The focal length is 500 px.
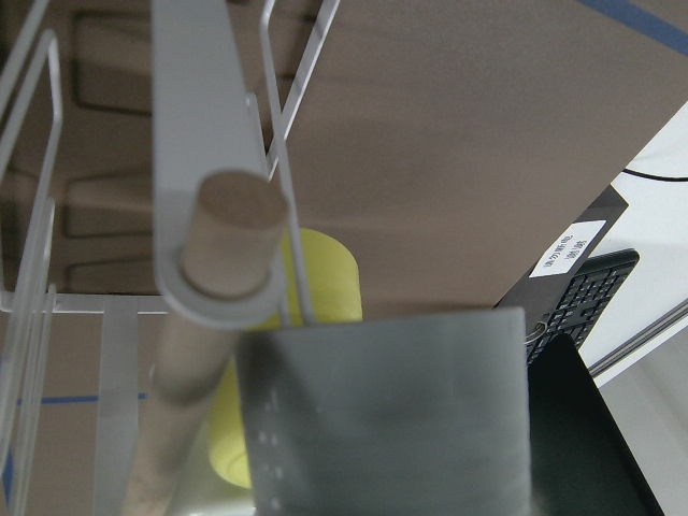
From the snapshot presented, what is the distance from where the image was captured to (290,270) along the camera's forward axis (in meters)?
0.156

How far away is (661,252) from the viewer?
0.700 metres

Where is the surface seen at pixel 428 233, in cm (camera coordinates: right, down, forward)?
(6.1, -1.6, 36.2)

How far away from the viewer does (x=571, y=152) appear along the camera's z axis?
1.103ft

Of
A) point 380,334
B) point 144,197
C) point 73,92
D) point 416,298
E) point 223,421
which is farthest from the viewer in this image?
point 416,298

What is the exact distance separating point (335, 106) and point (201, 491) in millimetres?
192

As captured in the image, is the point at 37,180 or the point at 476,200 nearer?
the point at 37,180

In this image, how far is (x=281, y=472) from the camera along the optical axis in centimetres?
10.3

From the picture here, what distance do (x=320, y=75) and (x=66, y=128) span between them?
0.122 m

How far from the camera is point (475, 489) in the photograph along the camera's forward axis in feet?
0.320

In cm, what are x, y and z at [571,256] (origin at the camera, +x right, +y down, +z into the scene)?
(23.4, 0.0, 51.4)

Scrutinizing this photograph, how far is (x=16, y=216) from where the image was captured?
0.258 metres

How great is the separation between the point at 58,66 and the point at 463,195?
24.4 centimetres

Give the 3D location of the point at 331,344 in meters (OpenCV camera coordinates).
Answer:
(-0.003, 0.017, 0.096)

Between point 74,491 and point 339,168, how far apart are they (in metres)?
0.491

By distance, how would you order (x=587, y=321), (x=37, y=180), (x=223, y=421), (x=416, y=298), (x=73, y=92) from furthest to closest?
(x=587, y=321) → (x=416, y=298) → (x=37, y=180) → (x=73, y=92) → (x=223, y=421)

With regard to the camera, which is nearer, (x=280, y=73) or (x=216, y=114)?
(x=216, y=114)

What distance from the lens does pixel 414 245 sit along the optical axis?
36.8 cm

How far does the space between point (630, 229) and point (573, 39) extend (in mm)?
444

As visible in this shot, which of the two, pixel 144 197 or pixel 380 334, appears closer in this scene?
pixel 380 334

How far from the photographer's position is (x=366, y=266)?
0.371 meters

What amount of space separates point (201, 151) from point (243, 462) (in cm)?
11.8

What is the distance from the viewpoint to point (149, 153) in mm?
251
